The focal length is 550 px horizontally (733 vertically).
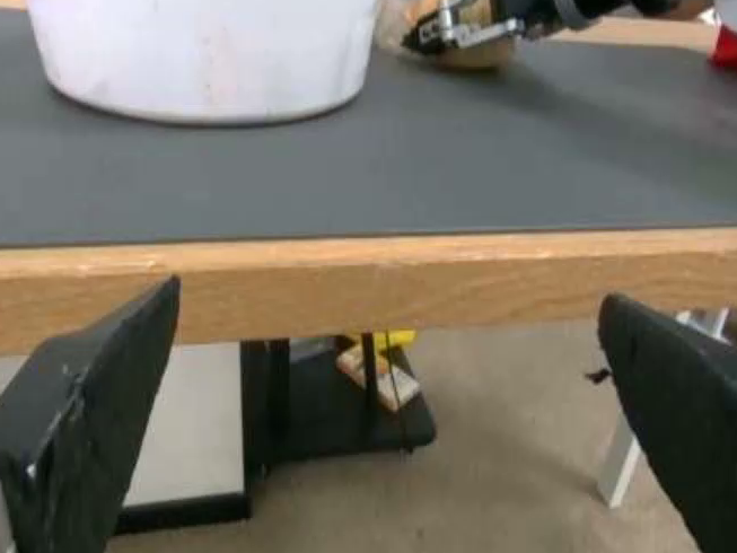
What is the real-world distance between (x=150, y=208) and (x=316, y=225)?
0.212ft

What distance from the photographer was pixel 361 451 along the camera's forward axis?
126.6 cm

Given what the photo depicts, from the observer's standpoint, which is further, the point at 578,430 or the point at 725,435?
the point at 578,430

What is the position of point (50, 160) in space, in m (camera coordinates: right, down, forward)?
(-0.138, -0.038, 0.234)

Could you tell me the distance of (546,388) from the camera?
158.3 cm

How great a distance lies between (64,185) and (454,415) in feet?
4.271

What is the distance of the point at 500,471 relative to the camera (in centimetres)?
130.6

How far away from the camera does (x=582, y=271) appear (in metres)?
0.229

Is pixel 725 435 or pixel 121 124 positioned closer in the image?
pixel 725 435

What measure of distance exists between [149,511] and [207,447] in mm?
157

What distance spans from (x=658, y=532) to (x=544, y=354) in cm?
56.2

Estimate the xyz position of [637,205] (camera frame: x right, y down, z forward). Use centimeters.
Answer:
(12.5, -2.4, 26.2)

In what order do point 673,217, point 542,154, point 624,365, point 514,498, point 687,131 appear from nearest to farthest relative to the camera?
point 624,365, point 673,217, point 542,154, point 687,131, point 514,498

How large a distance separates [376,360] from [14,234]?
1248mm

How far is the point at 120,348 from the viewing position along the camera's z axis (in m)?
0.100

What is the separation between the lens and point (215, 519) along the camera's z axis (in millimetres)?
1099

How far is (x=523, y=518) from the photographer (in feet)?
3.954

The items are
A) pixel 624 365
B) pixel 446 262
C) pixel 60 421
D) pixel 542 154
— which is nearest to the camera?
pixel 60 421

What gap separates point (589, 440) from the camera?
1432 mm

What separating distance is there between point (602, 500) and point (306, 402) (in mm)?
709

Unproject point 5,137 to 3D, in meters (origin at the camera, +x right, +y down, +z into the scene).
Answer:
(-0.170, -0.049, 0.251)

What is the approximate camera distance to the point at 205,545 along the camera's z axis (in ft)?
3.484

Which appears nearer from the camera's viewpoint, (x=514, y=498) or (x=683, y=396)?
(x=683, y=396)
